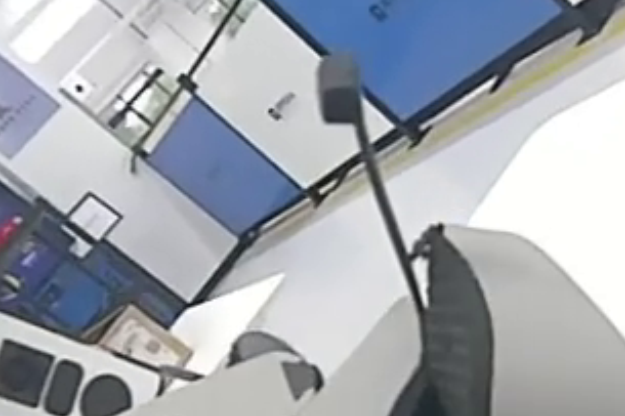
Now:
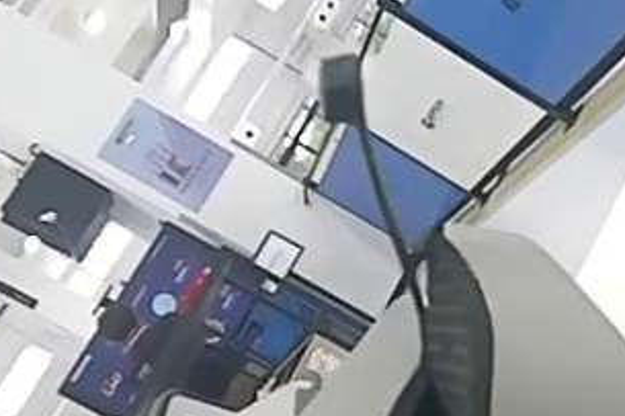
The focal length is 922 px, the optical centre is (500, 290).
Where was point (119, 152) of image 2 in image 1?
out of view
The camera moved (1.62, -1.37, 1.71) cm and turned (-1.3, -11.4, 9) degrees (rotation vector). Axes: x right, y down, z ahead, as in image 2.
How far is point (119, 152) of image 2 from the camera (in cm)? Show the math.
In image 1: out of view, so can't triangulate
Depth by eye: about 377.7 cm
